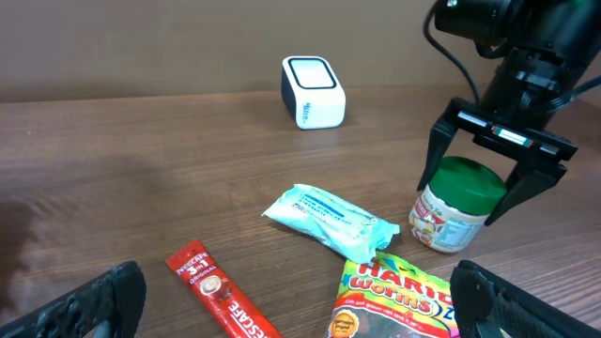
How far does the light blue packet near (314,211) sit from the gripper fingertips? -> 22.9 centimetres
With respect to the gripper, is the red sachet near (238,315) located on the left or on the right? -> Left
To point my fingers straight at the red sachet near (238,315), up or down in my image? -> Down
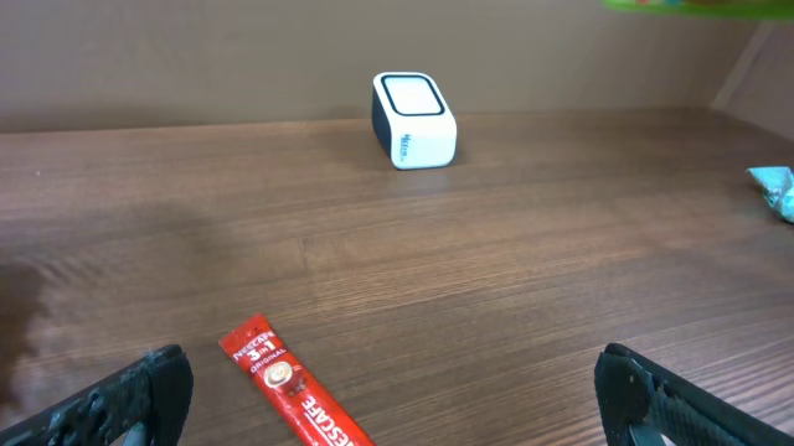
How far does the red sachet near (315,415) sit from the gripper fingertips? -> 17.2 centimetres
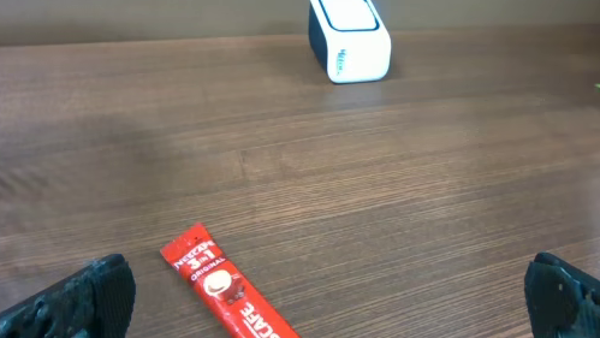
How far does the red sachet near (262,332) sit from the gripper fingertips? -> 16.9 centimetres
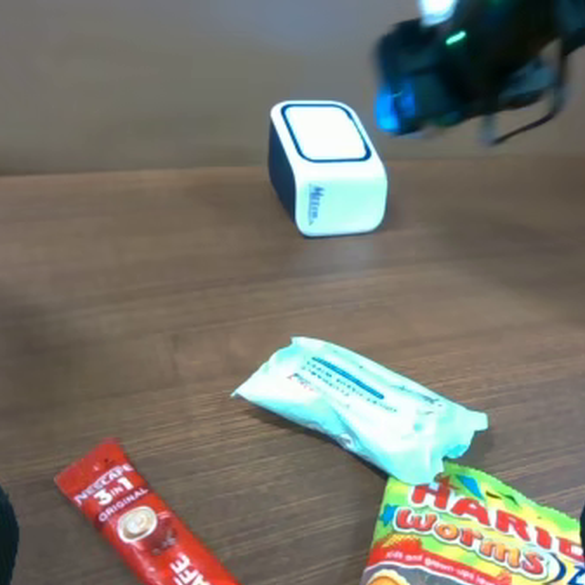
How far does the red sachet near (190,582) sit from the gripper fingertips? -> 17.2 centimetres
